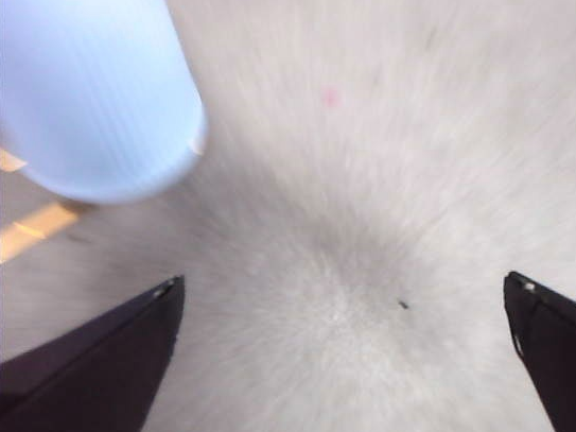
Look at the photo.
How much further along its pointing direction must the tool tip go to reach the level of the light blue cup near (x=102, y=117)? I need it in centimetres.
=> 4.9
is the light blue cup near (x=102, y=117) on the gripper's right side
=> no
